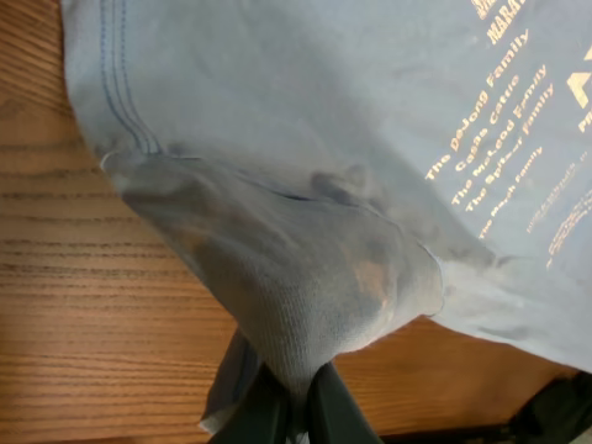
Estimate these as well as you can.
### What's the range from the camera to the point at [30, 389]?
20.9 cm

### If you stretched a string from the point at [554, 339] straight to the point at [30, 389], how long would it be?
49.2 cm

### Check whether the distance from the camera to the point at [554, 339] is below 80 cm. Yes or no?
yes

